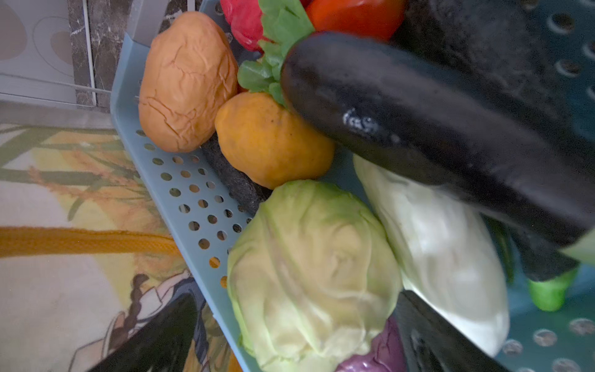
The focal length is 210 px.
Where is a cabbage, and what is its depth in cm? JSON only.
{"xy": [309, 273], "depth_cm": 8.6}
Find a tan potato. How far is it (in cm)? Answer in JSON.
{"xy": [187, 81], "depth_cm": 13.4}
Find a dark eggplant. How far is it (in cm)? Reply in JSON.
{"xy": [418, 129], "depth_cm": 7.0}
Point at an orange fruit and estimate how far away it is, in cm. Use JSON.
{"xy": [273, 142], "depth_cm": 12.6}
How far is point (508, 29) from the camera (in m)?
0.075
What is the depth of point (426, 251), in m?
0.098
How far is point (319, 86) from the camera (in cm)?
8.4
